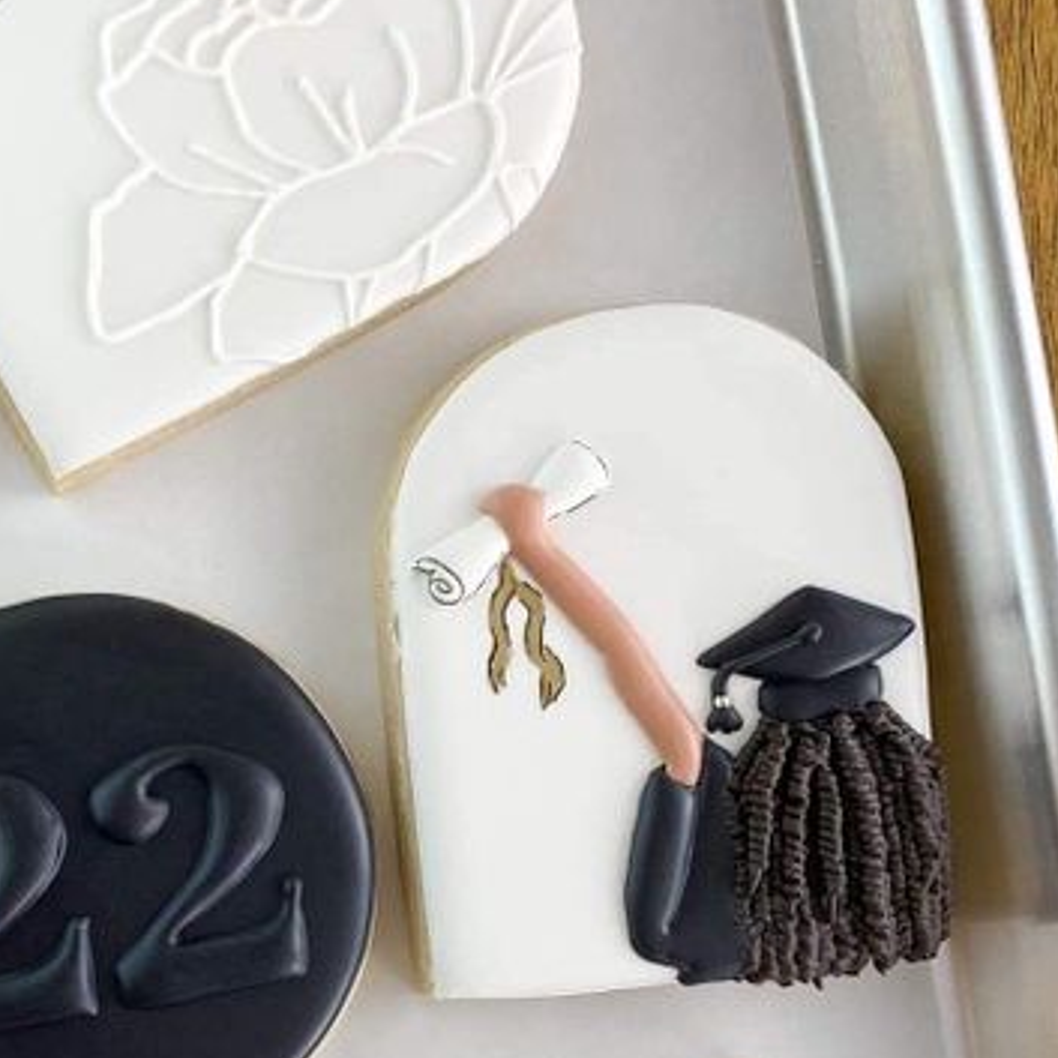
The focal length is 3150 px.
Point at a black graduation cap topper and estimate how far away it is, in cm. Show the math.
Pixel: (807, 657)
Opposite edges: (714, 684), (912, 624)
Span in the image = sqrt((912 - 714)**2 + (684 - 624)**2) = 207 px
Real span ~ 2.7 cm
Depth = focal length * real span / span in the image = 3150 * 2.7 / 207 = 41.1 cm
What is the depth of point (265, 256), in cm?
42.2
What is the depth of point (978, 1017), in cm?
43.8
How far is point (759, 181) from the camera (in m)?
0.440
